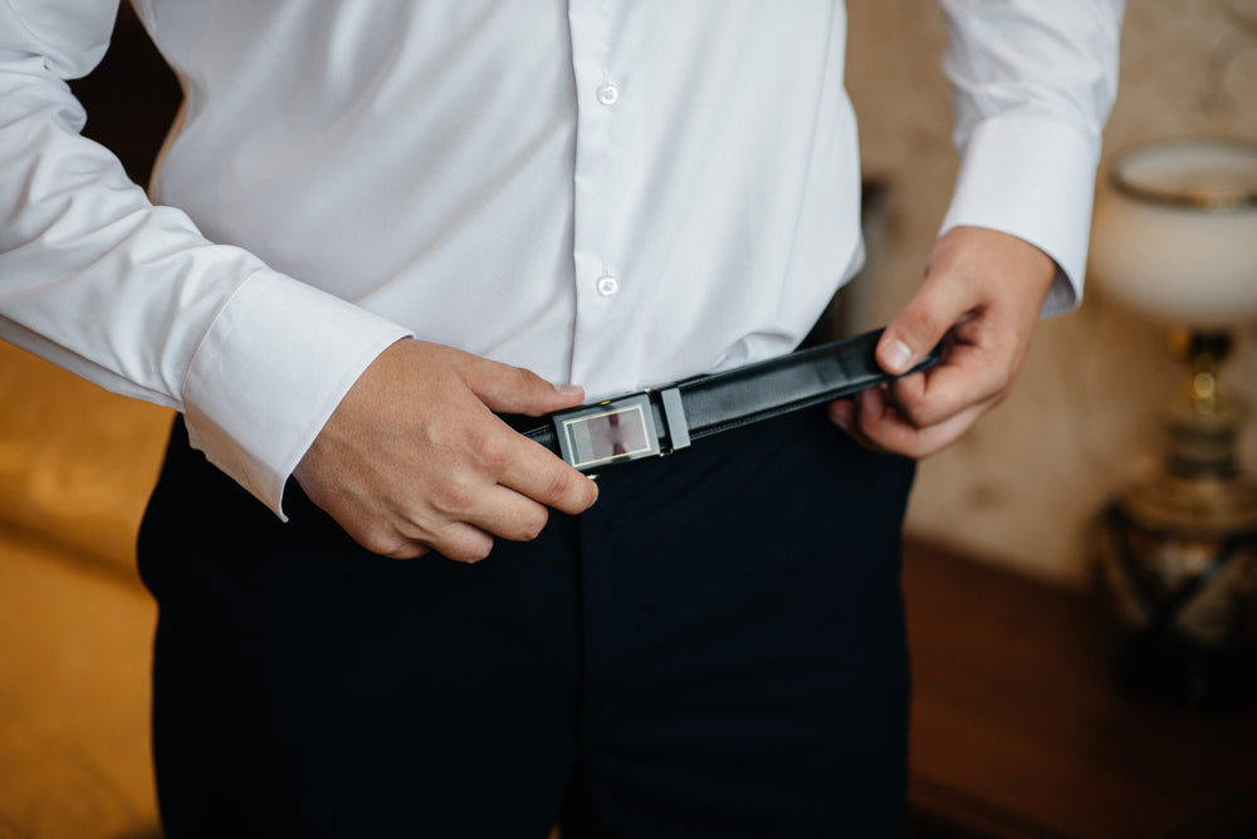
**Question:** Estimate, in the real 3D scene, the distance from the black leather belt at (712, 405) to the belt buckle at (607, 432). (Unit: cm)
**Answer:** 5.7 centimetres.

